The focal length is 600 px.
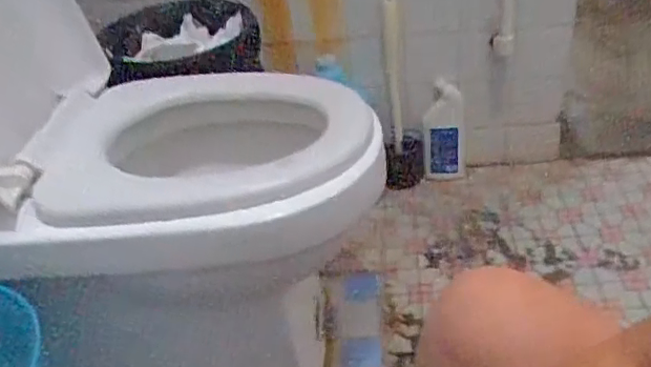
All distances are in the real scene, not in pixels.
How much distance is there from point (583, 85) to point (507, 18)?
0.304 m

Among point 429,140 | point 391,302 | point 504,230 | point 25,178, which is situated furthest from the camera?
point 429,140

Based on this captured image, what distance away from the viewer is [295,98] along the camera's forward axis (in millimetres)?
873

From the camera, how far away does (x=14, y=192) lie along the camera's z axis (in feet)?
2.373

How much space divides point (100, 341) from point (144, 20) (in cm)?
57.0

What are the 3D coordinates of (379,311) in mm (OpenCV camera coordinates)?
(94, 221, 1038)

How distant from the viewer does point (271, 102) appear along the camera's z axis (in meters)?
0.887

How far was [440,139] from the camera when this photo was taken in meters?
1.320

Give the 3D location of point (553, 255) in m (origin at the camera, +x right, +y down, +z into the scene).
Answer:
(0.441, 0.138, 1.129)

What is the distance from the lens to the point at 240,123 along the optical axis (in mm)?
953

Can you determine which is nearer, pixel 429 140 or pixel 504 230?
pixel 504 230

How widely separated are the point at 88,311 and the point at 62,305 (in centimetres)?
3.6

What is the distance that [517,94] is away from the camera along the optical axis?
4.281 feet

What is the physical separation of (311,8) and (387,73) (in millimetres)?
202

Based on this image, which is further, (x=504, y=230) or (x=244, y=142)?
(x=504, y=230)

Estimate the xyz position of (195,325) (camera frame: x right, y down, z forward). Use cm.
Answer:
(-19.8, 21.9, 95.8)

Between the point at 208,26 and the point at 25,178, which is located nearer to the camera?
the point at 25,178

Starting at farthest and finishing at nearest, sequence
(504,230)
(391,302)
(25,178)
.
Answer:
1. (504,230)
2. (391,302)
3. (25,178)

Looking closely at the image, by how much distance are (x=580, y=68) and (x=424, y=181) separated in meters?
0.457

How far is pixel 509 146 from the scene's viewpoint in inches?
54.29

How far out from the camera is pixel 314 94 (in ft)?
2.835

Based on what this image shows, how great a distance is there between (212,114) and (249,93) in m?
0.079

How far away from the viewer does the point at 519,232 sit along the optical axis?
117.3cm
